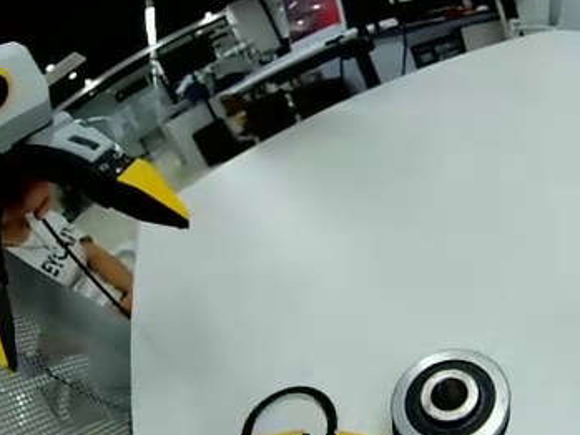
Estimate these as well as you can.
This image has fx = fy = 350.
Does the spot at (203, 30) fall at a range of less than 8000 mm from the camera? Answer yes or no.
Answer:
yes
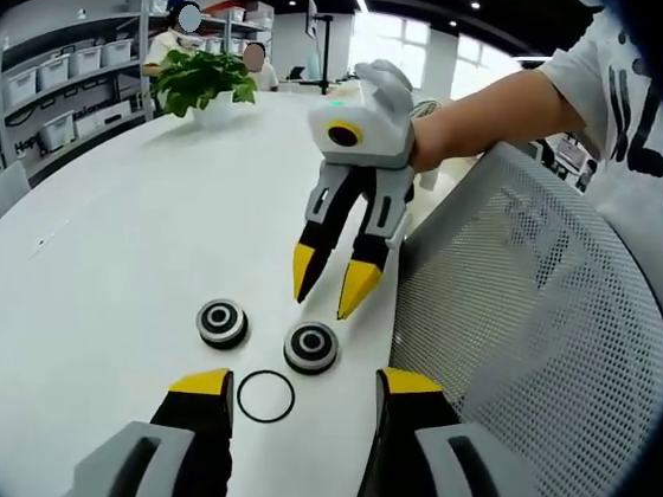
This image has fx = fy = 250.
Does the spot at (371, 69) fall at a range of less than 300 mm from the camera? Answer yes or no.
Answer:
yes
